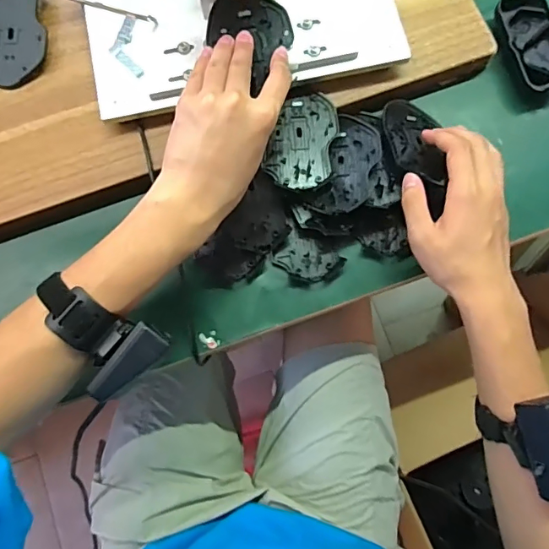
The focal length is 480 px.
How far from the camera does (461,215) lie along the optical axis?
0.400 m

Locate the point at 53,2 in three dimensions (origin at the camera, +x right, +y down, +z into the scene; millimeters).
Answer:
(-235, -289, 503)

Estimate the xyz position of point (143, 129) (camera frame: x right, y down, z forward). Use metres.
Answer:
(-0.130, -0.143, 0.472)

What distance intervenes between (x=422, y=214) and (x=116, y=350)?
0.895ft

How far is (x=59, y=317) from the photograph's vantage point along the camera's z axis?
344 mm

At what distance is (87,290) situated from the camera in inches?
13.75

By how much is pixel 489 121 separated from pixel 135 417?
52.2cm

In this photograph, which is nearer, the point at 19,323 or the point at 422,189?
the point at 19,323

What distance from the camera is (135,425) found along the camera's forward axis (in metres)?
0.587

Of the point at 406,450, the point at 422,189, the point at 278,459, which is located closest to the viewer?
the point at 422,189

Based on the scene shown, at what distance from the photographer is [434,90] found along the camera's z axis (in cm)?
50.7

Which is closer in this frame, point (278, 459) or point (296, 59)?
point (296, 59)

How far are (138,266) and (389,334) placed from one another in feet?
3.058

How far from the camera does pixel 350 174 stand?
0.459m

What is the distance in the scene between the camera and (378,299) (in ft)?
3.941

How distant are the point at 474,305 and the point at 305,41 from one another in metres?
0.283

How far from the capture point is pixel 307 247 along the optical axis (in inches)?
18.88

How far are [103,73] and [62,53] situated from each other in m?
0.077

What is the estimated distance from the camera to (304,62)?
1.470 ft

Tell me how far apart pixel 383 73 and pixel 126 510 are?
1.825 ft

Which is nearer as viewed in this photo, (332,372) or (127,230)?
(127,230)

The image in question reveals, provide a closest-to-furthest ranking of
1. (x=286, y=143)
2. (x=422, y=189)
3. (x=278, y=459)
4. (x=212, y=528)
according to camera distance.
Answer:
(x=422, y=189) < (x=286, y=143) < (x=212, y=528) < (x=278, y=459)

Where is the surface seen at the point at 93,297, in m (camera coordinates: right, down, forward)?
(-0.131, 0.017, 0.347)
